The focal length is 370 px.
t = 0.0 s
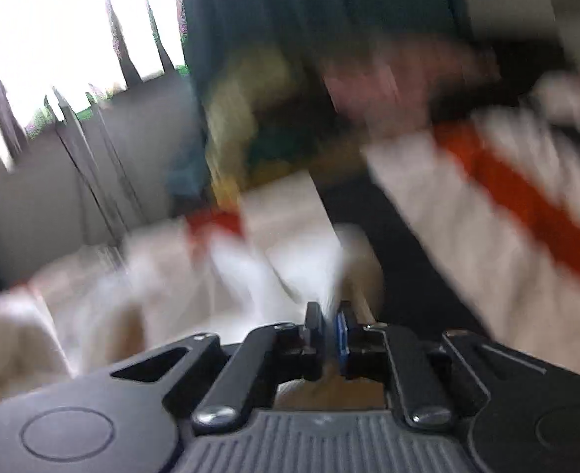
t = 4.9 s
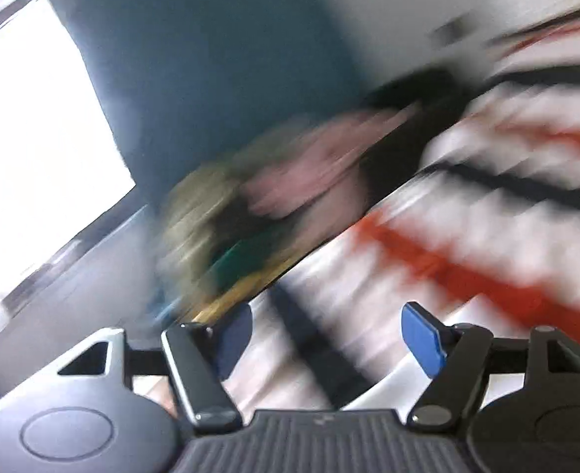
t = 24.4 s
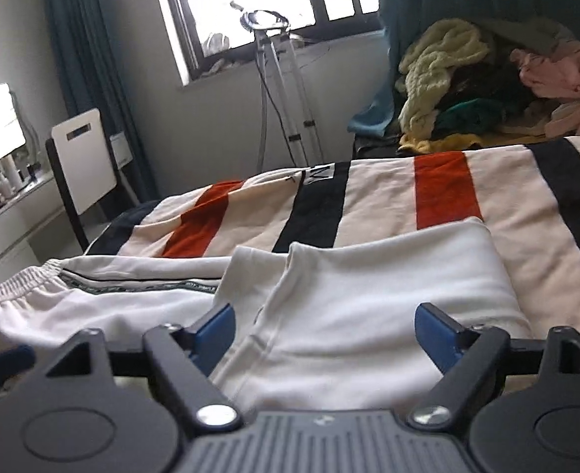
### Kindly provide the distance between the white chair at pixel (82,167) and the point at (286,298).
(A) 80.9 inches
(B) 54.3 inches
B

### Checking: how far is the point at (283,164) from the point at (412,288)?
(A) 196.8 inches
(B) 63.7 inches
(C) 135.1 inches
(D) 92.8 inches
B

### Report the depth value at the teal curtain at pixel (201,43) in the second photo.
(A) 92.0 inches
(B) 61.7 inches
B

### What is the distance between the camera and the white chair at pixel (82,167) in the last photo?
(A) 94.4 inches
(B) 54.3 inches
B

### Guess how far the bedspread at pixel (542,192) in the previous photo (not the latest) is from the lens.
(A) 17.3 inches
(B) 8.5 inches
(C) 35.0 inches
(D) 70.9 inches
A

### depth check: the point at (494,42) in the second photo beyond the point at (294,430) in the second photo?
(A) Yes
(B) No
A

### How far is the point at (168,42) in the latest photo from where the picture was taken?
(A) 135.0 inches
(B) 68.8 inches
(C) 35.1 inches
B

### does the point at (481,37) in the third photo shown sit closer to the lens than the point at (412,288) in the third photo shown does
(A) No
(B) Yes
A

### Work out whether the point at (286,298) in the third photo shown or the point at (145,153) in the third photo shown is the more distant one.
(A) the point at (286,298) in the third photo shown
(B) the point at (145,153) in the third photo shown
B

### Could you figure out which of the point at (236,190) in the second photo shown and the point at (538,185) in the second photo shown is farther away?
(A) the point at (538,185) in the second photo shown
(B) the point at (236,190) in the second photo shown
B

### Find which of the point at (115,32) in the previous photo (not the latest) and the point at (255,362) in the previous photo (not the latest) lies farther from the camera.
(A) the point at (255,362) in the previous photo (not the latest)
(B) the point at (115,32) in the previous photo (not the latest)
B

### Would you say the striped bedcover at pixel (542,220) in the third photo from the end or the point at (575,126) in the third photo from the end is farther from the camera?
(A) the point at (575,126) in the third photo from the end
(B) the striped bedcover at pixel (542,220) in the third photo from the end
A

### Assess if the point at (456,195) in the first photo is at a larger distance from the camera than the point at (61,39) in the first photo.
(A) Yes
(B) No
B

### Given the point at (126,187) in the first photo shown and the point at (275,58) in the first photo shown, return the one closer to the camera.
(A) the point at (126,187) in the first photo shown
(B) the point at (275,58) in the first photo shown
B

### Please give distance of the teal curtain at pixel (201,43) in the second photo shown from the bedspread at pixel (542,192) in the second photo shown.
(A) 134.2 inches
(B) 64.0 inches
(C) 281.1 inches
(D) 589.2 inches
B

